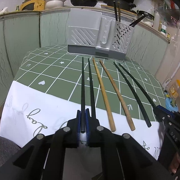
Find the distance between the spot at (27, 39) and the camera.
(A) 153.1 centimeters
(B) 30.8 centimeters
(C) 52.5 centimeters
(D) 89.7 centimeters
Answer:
C
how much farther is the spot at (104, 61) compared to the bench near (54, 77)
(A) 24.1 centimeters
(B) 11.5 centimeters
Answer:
B
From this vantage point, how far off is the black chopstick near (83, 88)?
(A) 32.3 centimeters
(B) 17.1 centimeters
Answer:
B
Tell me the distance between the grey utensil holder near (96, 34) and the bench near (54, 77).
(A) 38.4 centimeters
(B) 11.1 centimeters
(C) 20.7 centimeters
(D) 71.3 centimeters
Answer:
C
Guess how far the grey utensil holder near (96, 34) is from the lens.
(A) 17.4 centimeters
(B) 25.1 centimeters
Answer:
B
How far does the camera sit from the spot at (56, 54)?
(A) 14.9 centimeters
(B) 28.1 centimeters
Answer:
B
